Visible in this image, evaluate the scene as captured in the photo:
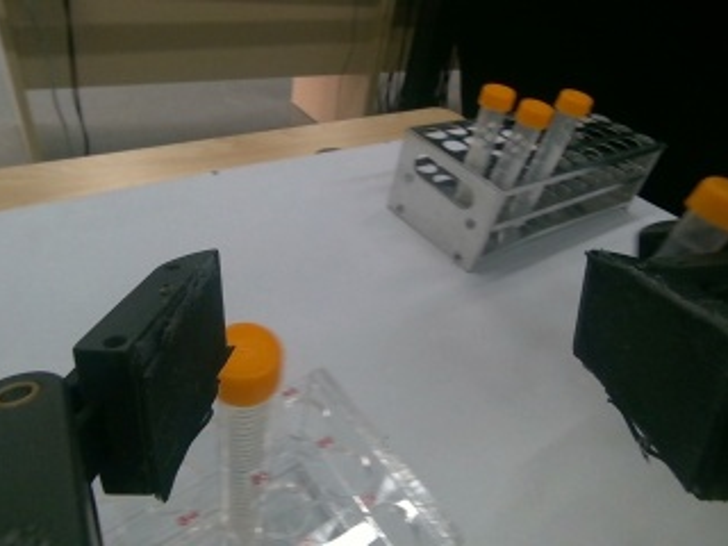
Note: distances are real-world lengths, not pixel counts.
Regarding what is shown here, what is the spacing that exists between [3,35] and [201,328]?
153.7 cm

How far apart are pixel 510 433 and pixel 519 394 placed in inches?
1.17

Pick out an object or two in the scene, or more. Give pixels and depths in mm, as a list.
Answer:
- tube (244, 415): 134 mm

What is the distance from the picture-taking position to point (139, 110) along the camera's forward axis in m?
2.03

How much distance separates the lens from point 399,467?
16.7 centimetres

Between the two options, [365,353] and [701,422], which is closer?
[701,422]

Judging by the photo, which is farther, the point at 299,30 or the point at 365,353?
the point at 299,30

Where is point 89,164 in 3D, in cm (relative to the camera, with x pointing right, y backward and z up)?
(-25.2, -44.5, 9.9)

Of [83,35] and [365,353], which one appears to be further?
[83,35]

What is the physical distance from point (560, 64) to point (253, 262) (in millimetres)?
1133

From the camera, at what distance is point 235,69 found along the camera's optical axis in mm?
1550

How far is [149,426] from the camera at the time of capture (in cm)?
6.6

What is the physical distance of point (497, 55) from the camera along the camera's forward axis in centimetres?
138.5

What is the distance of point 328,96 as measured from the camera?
1970 mm

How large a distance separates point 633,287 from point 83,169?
0.47 meters

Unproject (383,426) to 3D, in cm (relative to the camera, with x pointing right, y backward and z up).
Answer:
(1.0, -26.3, -8.2)

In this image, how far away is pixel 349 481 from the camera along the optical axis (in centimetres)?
16.3

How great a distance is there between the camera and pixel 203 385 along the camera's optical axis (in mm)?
85
